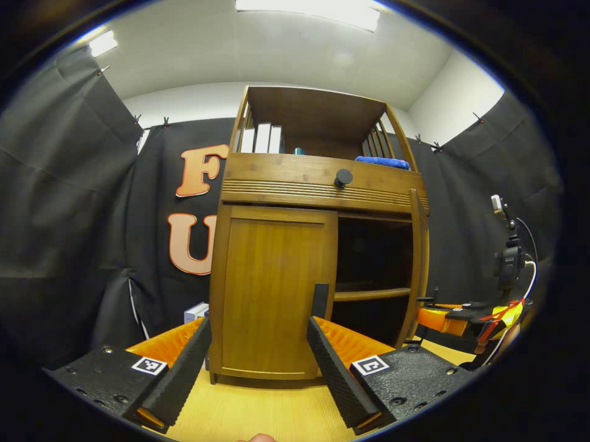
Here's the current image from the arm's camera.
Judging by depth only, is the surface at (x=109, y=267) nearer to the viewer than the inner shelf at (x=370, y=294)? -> no
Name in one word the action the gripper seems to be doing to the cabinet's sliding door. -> Sliding
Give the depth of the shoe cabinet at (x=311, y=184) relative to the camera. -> approx. 0.452 m
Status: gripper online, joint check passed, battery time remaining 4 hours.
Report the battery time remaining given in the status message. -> The battery time remaining is 4 hours.
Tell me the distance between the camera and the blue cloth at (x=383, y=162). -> approx. 0.512 m
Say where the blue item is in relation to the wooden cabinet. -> The blue item is on top of the cabinet, on the right side of its upper open shelf.
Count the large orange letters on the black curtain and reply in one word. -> Two
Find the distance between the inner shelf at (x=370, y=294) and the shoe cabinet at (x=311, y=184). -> approx. 0.335 m
